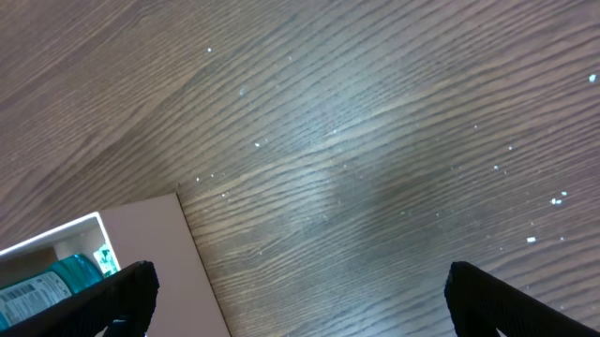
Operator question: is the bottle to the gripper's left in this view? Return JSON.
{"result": true}
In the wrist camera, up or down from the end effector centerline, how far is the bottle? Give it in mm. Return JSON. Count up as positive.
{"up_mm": -162}
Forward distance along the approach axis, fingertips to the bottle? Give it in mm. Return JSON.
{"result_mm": 141}
